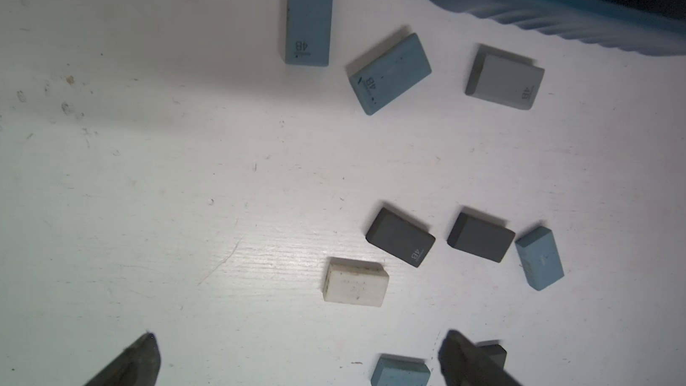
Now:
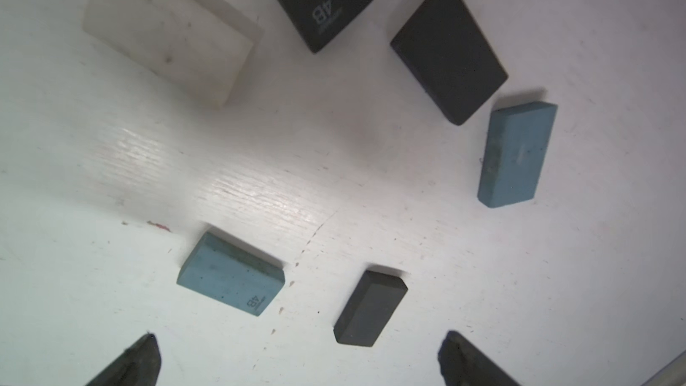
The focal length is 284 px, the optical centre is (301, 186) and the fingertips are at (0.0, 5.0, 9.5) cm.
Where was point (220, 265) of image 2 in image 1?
[394, 375]
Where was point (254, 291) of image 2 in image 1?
[414, 384]
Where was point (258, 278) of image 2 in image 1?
[415, 375]
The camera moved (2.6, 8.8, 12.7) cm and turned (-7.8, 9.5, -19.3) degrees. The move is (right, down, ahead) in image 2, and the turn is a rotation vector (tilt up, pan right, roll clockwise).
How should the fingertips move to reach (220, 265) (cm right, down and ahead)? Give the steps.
In image 1: (394, 375)
Lens distortion: small, but non-square pixels can throw off triangulation
Depth by eye ≈ 12.7 cm
Right of the camera ≈ -3.6 cm
Down from the camera ≈ 3.3 cm
From the fingertips = (right, down, depth) − fingertips = (-3.6, 3.3, 12.7) − (0.0, 5.0, 9.5) = (-3.6, -1.7, 3.2) cm
Would the fingertips close on that exact spot? no
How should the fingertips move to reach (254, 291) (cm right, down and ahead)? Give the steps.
In image 1: (414, 384)
Lens distortion: small, but non-square pixels can throw off triangulation
Depth by eye ≈ 13.7 cm
Right of the camera ≈ -2.3 cm
Down from the camera ≈ 4.7 cm
From the fingertips = (right, down, depth) − fingertips = (-2.3, 4.7, 13.7) − (0.0, 5.0, 9.5) = (-2.3, -0.3, 4.2) cm
Would the fingertips close on that exact spot? no
